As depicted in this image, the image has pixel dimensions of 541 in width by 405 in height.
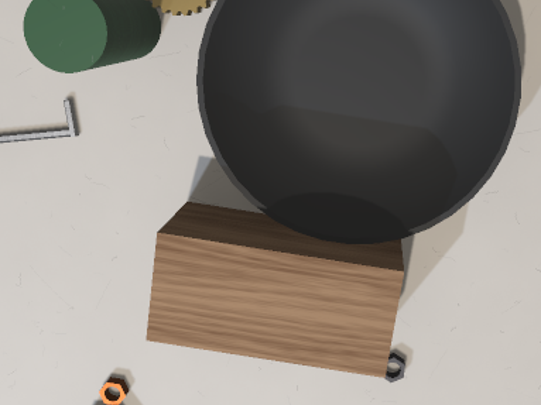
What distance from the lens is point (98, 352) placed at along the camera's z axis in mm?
453

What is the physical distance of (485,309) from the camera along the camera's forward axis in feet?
1.376

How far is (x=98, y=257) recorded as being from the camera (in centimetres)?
44.0

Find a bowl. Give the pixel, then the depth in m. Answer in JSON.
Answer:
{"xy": [359, 81], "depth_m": 0.396}

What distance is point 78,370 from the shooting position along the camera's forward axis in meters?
0.458

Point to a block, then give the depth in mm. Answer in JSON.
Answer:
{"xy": [273, 291], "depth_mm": 369}

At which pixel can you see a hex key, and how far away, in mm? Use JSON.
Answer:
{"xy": [40, 133], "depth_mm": 423}

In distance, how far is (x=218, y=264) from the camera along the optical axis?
36.9 centimetres

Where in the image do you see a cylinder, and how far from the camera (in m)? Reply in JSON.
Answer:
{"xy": [89, 27], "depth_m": 0.328}

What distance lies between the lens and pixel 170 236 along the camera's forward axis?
0.369 m

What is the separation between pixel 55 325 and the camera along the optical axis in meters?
0.453

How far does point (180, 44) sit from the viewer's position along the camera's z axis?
1.337ft
